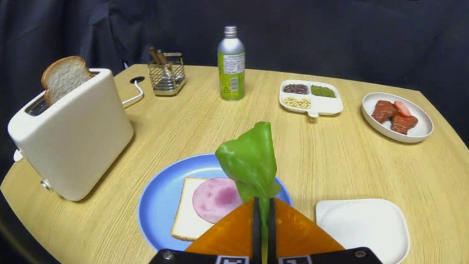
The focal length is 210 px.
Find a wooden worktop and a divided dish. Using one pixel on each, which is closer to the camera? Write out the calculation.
Wooden worktop: pixel (349, 171), depth ~ 33.4 cm
Divided dish: pixel (311, 98), depth ~ 52.2 cm
Comparison: 33.4 < 52.2
Closer: wooden worktop
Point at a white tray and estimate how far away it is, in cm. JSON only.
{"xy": [366, 228], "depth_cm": 22.0}
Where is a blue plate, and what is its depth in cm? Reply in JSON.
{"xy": [160, 203], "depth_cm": 23.7}
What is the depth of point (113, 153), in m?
0.298
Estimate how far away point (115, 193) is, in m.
0.247
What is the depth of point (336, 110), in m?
0.484
